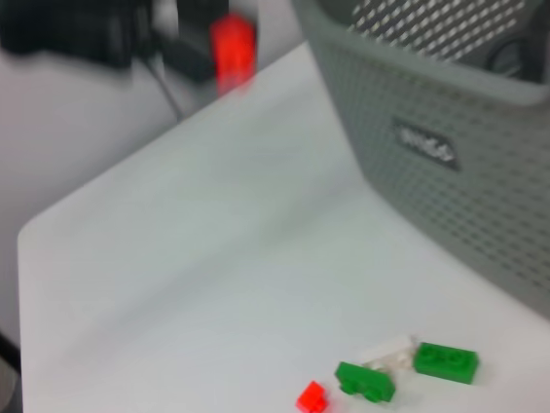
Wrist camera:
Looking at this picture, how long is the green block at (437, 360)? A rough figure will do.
about 3 cm
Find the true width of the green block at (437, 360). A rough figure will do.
about 2 cm
